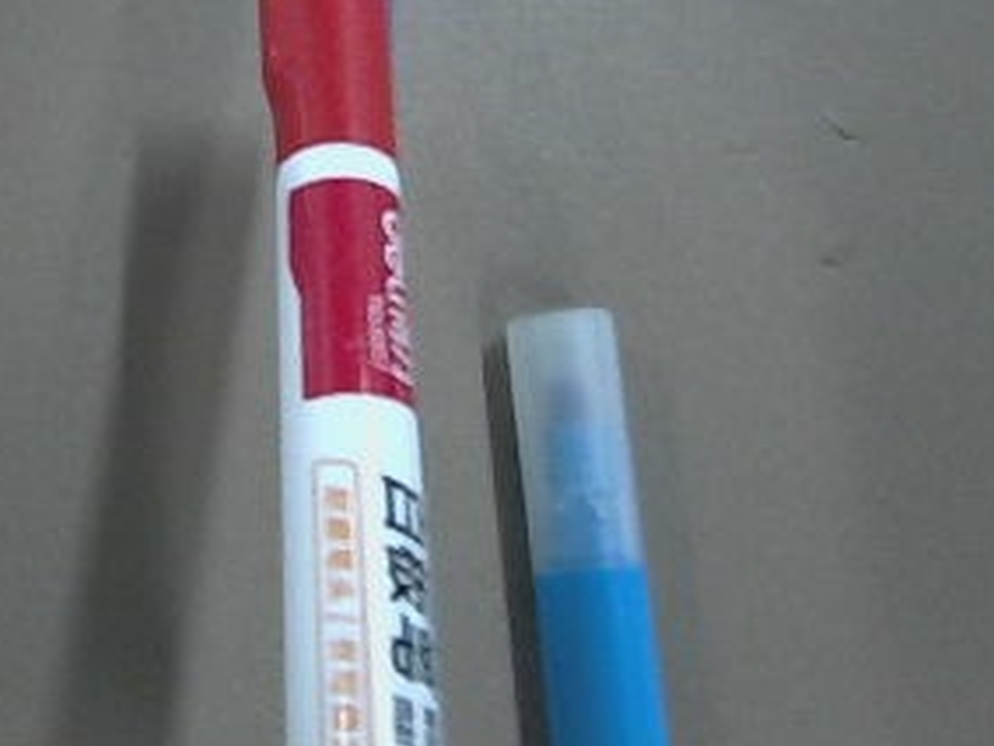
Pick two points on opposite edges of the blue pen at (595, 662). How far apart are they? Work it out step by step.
Physical size ~ 1.5 cm
Edges: (544, 668), (655, 655)
Apparent size = sqrt((655 - 544)**2 + (668 - 655)**2) = 112 px
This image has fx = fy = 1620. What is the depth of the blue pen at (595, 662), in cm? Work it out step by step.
Depth = focal length * physical size / apparent size = 1620 * 1.5 / 112 = 21.7 cm
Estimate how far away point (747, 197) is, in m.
0.25
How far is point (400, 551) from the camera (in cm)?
16.2
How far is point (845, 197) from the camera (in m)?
0.25
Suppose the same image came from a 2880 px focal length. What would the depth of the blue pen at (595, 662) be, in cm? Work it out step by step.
Depth = focal length * physical size / apparent size = 2880 * 1.5 / 112 = 38.6 cm
